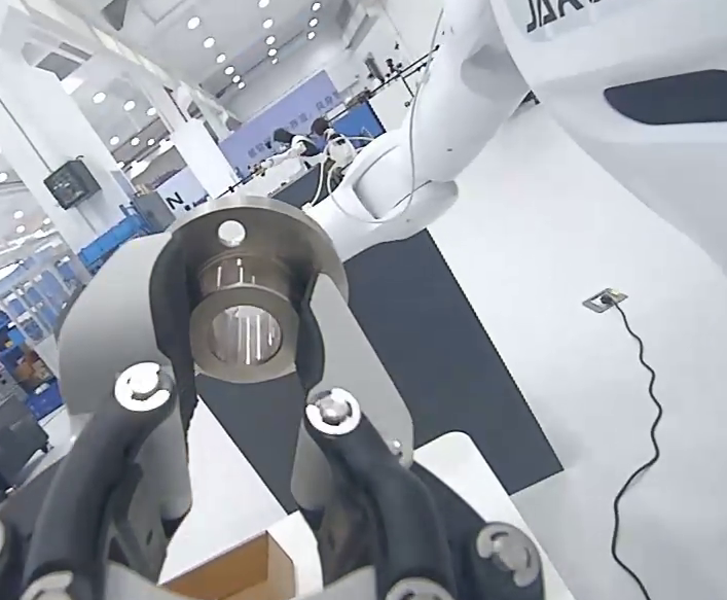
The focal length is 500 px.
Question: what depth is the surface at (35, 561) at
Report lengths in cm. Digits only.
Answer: 5.8

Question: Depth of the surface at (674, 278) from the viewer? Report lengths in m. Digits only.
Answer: 2.082

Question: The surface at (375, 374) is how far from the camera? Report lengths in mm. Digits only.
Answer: 105

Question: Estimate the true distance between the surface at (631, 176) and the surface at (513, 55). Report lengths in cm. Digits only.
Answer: 7.9

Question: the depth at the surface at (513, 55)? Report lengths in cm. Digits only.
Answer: 23.4

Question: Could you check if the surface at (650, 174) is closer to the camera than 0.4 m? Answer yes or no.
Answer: yes

